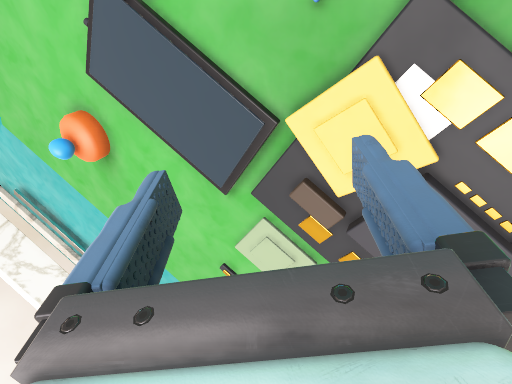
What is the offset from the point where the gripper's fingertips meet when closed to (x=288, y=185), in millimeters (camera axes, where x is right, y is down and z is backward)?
(30, 2, -129)

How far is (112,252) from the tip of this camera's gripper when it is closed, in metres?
0.079

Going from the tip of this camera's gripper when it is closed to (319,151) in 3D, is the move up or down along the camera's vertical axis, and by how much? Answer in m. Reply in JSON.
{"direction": "up", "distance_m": 0.026}

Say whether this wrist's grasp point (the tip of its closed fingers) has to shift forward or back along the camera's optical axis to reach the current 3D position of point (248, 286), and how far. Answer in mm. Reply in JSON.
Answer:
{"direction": "back", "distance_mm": 88}

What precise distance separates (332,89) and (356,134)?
0.123 ft

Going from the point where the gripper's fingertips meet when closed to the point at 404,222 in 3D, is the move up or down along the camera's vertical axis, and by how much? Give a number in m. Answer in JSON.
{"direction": "down", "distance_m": 0.017}

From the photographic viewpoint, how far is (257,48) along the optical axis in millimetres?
233

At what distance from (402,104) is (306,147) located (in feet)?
0.259

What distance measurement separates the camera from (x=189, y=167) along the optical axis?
1.154ft

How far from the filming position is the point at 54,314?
0.069 metres

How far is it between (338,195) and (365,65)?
108 mm

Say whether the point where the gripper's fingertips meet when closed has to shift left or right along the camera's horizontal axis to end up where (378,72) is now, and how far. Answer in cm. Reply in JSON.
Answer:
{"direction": "right", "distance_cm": 7.8}

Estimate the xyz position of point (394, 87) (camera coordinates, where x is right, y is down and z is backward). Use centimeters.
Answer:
(9.0, -6.8, -18.9)

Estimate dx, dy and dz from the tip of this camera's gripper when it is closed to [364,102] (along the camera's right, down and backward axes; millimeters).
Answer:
(73, -54, -47)

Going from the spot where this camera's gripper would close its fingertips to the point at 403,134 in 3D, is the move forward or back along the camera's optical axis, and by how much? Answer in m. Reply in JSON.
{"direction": "forward", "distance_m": 0.048}

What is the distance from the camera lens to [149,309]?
0.212 feet

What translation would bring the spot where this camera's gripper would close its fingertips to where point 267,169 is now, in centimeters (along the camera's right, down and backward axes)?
(1.0, -1.5, -14.2)

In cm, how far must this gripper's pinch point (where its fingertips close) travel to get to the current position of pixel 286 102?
11.8

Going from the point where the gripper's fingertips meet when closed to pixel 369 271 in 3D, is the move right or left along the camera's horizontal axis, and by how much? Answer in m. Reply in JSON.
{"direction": "right", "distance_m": 0.022}

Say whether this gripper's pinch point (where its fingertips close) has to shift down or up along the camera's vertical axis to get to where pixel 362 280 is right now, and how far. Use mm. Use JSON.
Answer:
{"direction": "down", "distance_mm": 26}
